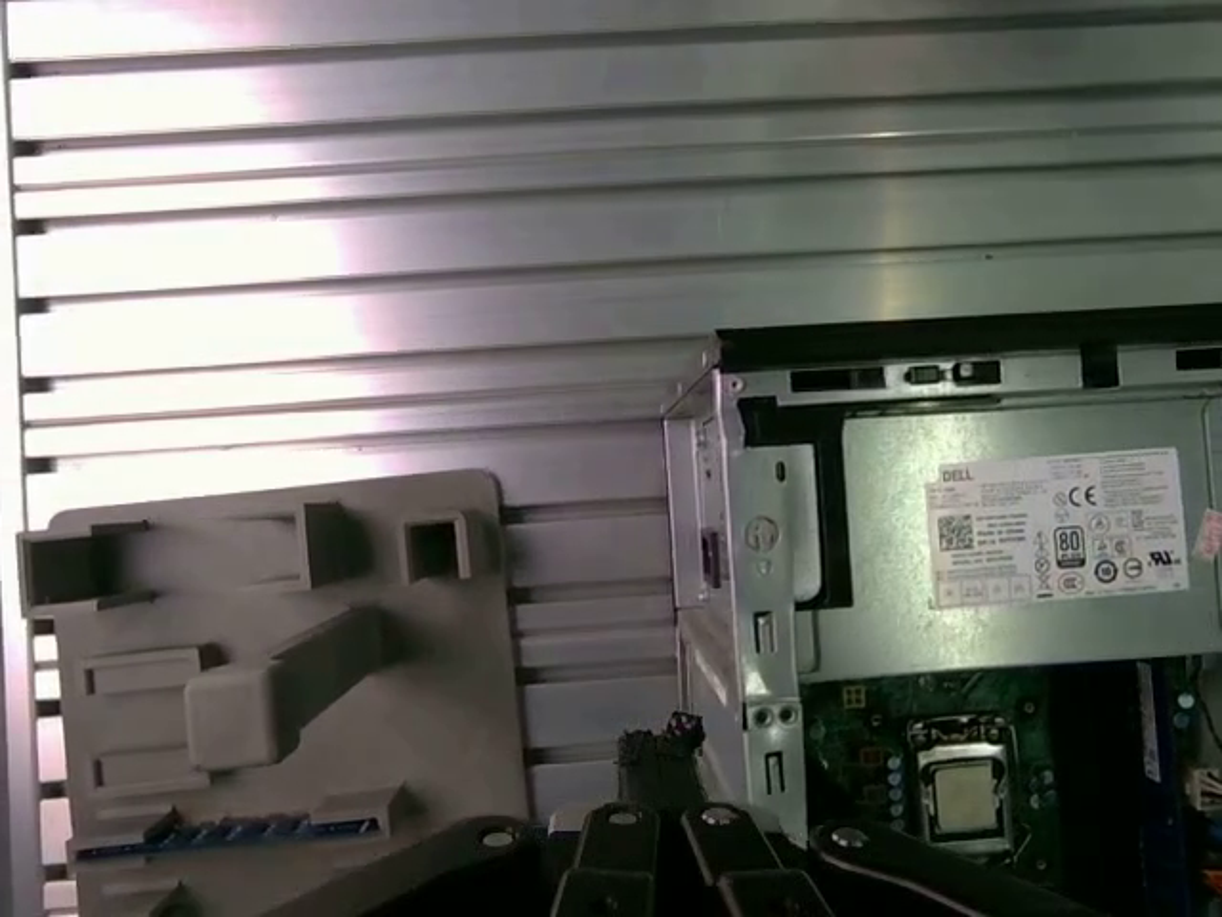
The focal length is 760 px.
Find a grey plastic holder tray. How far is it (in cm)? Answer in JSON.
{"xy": [287, 660], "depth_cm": 25.2}
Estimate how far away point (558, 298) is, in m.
0.376
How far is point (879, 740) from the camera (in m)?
0.359
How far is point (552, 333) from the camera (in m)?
0.376
